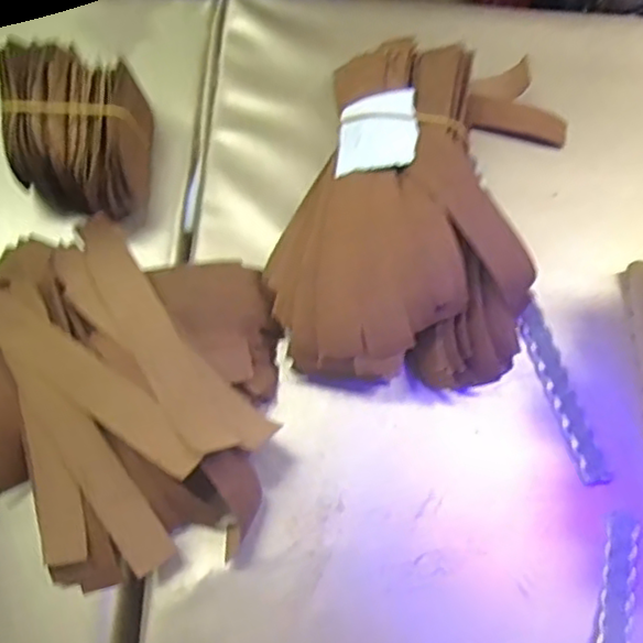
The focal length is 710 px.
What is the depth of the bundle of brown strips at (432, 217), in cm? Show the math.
Edges: (452, 44), (379, 380)
Physical size ≈ 16.2 cm
Size in the image = √((452 - 379)² + (380 - 44)²) = 344 px
Distance = focal length × physical size / size in the image = 710 × 16.2 / 344 = 33.4 cm
